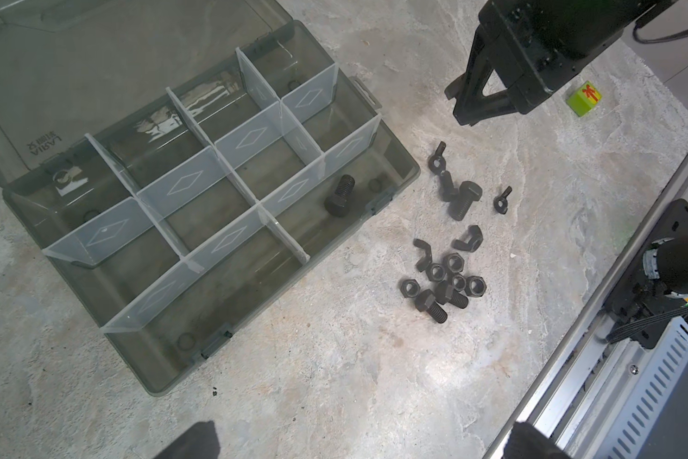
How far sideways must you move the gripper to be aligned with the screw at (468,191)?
Right: 117 millimeters.
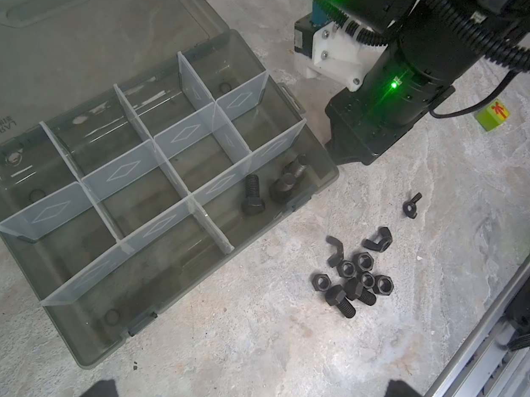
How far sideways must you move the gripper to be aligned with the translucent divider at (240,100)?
Left: 14 millimeters.
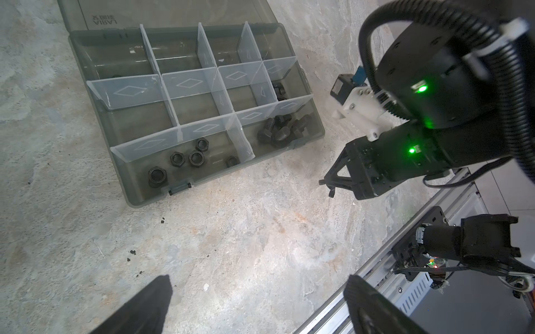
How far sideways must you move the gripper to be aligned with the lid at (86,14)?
Left: 222 millimeters.
